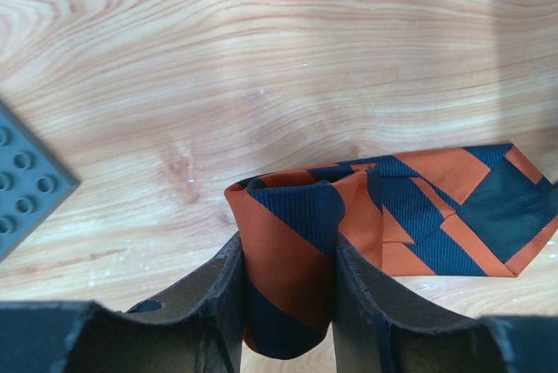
Compute the distance from the fingertips to the grey baseplate. ~15 cm
